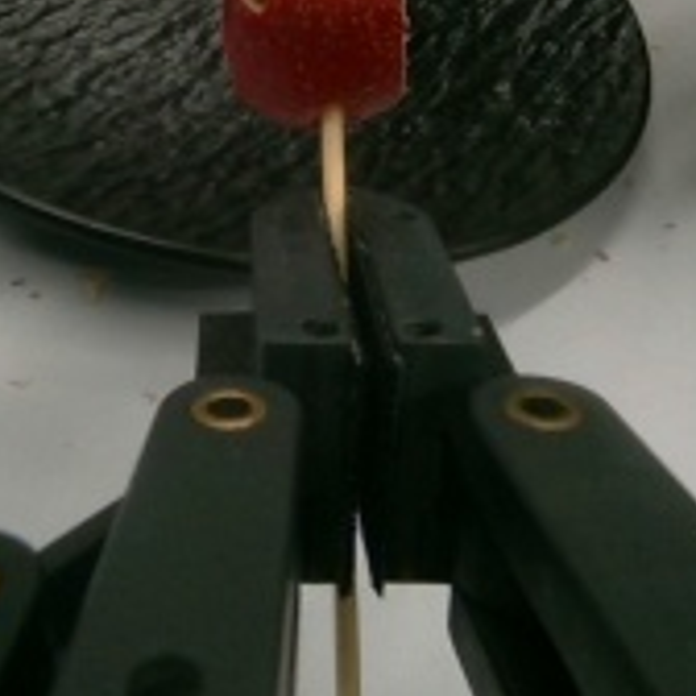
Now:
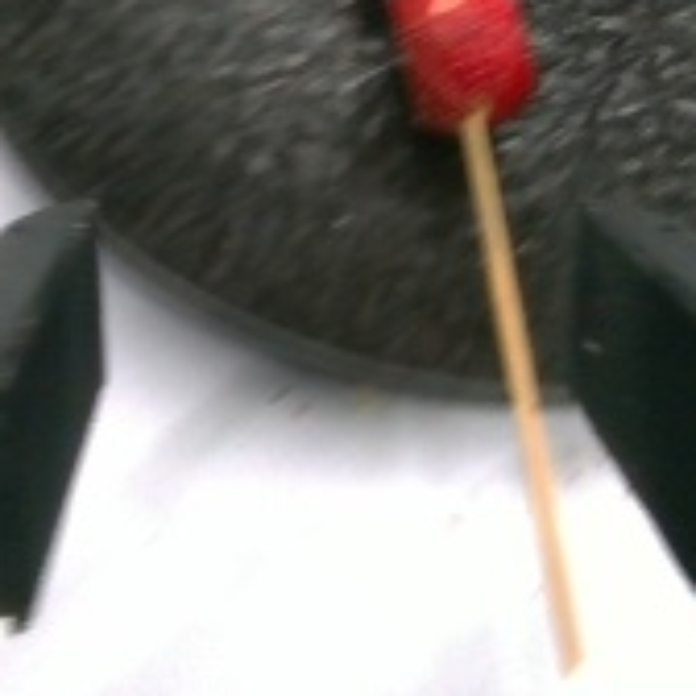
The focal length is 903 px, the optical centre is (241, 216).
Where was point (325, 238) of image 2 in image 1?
[78, 149]
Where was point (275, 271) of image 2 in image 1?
[23, 156]
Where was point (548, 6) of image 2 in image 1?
hidden
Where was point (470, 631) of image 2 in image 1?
hidden
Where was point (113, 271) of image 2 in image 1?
out of view
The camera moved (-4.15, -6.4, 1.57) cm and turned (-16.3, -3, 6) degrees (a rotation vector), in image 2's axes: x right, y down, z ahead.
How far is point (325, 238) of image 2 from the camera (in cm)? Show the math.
Same point in image 1: (78, 149)
Lens distortion: small
Without the rotation = (78, 149) rotated by (16.3, 3, -6) degrees = (98, -104)
Parallax in y = -104 - 238 = -342 px
Pixels from centre = -104 - 216 = -320 px
Depth = (focal length · move down - pixels from centre · move ahead) / parallax = (903 · (-6.4) - (-320) · 1.57) / (-342) = (-5779.2 - (-502.4)) / (-342) = -5276.8 / (-342) = 15.4 cm
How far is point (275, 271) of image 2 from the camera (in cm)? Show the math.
Same point in image 1: (23, 156)
Lens distortion: small
Without the rotation = (23, 156) rotated by (16.3, 3, -6) degrees = (42, -89)
Parallax in y = -89 - 271 = -360 px
Pixels from centre = -89 - 216 = -305 px
Depth = (focal length · move down - pixels from centre · move ahead) / parallax = (903 · (-6.4) - (-305) · 1.57) / (-360) = (-5779.2 - (-478.85)) / (-360) = -5300.35 / (-360) = 14.7 cm
